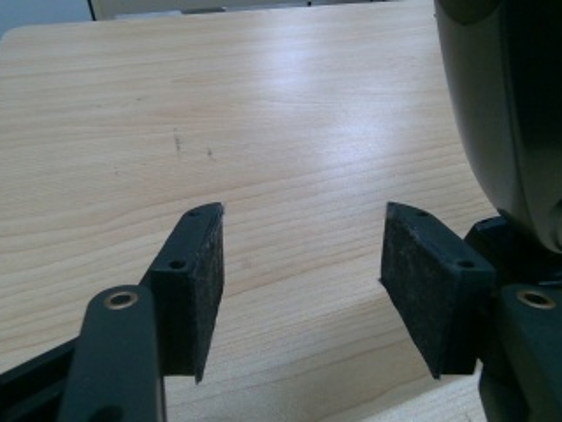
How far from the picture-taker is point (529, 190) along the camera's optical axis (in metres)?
0.123

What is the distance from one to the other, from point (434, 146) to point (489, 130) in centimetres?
19.9

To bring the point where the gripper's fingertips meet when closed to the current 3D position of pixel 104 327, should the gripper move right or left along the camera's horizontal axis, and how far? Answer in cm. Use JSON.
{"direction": "left", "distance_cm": 3.4}

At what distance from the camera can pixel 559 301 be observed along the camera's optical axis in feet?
0.226

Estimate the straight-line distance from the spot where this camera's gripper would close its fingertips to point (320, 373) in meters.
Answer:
0.079

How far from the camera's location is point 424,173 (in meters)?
0.269

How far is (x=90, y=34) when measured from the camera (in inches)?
16.33

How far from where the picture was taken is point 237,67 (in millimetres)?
373

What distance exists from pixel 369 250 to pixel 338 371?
73 mm

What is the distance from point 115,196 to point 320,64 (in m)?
0.253

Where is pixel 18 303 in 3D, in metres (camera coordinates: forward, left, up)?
(0.176, 0.125, -0.044)

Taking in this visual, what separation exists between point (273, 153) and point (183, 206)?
79 mm

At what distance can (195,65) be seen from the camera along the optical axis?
369 mm

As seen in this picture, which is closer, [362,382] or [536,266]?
[362,382]

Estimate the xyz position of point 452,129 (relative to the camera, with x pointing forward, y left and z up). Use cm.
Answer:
(31.3, -13.8, 6.6)

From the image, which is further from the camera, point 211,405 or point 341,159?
point 341,159

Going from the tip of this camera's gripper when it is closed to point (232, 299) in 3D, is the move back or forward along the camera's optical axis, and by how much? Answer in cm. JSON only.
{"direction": "forward", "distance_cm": 7.2}

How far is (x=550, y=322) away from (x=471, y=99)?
0.062m

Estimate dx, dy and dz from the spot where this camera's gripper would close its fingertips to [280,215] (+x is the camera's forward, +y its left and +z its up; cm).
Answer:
(11.6, 0.6, 0.5)

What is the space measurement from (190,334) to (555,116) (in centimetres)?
12.0

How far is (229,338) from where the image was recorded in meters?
0.171

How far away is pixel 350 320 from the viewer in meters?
0.182

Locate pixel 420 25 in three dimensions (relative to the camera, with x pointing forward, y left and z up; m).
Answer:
(0.492, -0.178, 0.237)

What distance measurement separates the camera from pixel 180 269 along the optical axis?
0.243 feet

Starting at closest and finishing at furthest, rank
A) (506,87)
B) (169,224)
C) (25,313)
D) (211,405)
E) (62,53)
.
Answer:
(506,87)
(211,405)
(25,313)
(169,224)
(62,53)

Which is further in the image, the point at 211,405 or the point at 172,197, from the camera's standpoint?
the point at 172,197

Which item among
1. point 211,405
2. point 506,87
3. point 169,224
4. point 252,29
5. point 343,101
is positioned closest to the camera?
point 506,87
